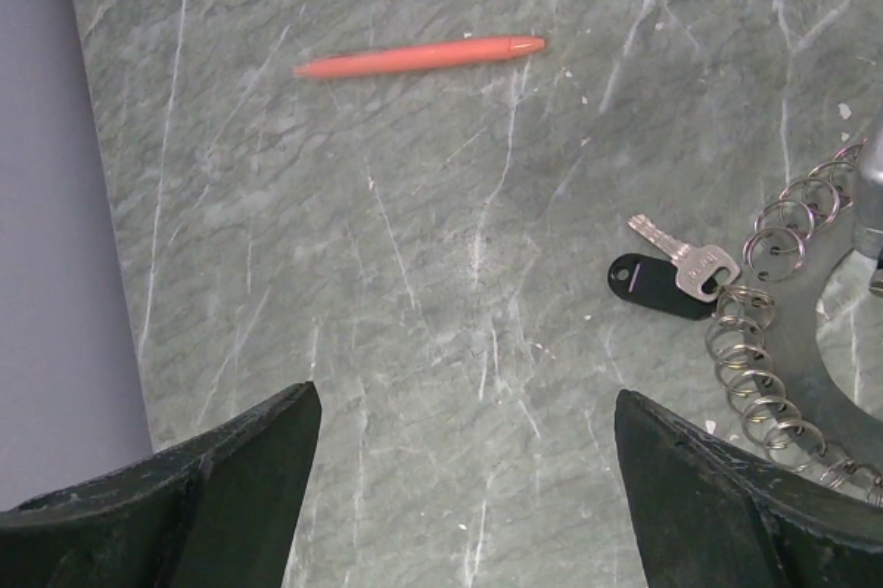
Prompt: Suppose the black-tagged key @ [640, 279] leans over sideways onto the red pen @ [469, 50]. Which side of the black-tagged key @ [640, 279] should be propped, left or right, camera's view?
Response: left

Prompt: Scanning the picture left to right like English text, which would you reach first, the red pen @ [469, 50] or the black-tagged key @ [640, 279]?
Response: the red pen

